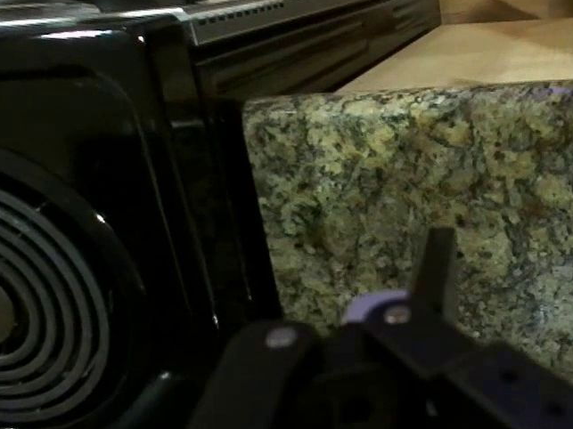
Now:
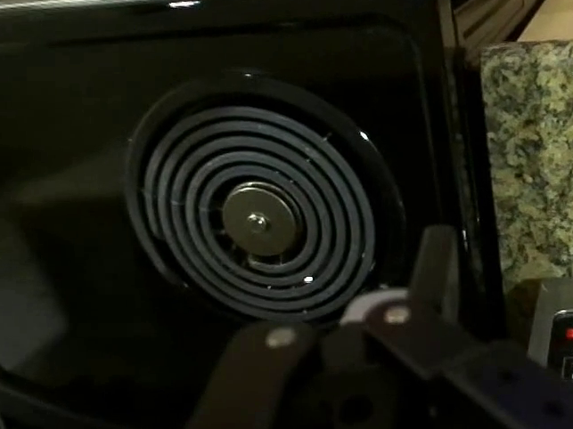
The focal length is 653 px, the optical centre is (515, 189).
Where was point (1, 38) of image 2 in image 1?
out of view
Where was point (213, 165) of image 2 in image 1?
out of view
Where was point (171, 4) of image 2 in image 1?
out of view
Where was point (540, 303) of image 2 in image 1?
hidden
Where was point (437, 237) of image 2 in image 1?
on the gripper
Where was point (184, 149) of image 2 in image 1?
out of view
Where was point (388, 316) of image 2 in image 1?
on the gripper
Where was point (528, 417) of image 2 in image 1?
on the gripper
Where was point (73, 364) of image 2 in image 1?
out of view
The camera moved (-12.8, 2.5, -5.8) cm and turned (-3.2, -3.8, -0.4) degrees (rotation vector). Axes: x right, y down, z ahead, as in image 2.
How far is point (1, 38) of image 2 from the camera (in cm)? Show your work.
Same point in image 1: out of view, so can't triangulate
Estimated depth ≈ 49.1 cm
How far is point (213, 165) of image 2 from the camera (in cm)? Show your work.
Same point in image 1: out of view, so can't triangulate
Estimated depth ≈ 50.4 cm
